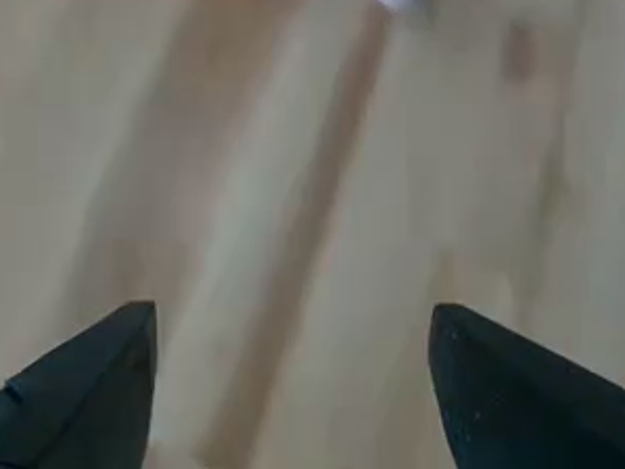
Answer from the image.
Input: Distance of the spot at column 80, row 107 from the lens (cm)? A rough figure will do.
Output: Approximately 24 centimeters.
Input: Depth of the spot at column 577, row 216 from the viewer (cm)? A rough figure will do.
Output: Roughly 33 centimeters from the viewpoint.
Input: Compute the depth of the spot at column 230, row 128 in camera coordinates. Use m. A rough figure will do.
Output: The depth is 0.27 meters.
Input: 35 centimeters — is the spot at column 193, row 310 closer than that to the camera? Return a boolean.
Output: True
